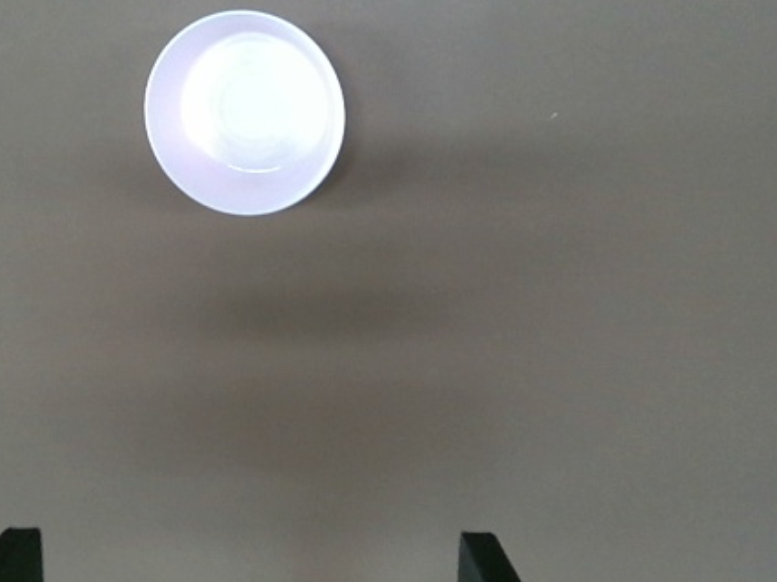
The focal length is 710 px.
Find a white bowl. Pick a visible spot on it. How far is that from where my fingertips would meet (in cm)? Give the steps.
Where the fingertips would meet: at (254, 545), depth ≈ 16.4 cm
White bowl: at (242, 99), depth ≈ 45.3 cm
Ahead = object depth − fingertip depth = 45.3 − 16.4 = 28.9 cm
Right of the fingertips ≈ -2.5 cm
Down from the fingertips ≈ -17.8 cm
Distance = √(ahead² + right² + down²) = √(28.9² + (-2.5)² + (-17.8)²) = 34.0 cm
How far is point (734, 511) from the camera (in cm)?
53.6
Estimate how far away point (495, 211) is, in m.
0.47
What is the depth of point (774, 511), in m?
0.53
